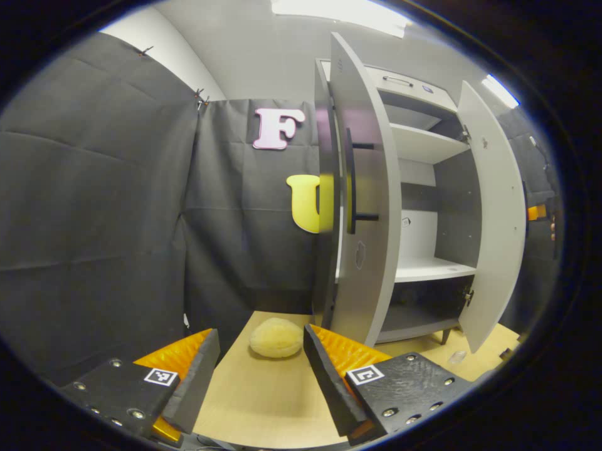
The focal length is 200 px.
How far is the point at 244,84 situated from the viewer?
2.101 m

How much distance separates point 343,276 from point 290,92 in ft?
10.133

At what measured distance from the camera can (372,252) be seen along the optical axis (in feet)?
0.813

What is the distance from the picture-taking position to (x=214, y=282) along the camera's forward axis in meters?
0.875

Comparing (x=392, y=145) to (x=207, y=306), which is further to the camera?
(x=207, y=306)

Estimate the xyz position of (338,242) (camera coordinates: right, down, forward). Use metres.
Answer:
(0.090, 0.043, 0.465)

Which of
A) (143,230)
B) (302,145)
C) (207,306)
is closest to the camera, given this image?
(143,230)

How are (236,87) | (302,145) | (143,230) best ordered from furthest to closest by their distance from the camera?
(236,87)
(302,145)
(143,230)

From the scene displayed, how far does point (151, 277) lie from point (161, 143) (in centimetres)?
67.2

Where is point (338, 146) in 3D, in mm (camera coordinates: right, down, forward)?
(103, -223, 464)

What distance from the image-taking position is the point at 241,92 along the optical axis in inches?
90.63

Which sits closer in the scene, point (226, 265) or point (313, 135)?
point (226, 265)

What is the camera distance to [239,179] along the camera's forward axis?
921 millimetres

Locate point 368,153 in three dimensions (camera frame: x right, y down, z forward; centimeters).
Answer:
(9.8, -11.3, 25.4)

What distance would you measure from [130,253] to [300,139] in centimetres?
99.9

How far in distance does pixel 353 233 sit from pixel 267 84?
9.964ft

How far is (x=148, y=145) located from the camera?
1.922ft

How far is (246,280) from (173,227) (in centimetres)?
45.6

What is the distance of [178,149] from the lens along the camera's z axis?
786mm

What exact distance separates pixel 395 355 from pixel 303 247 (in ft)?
2.178

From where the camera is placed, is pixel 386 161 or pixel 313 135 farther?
pixel 313 135

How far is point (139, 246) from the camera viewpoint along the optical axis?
22.05 inches

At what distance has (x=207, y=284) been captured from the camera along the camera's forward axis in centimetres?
86.7
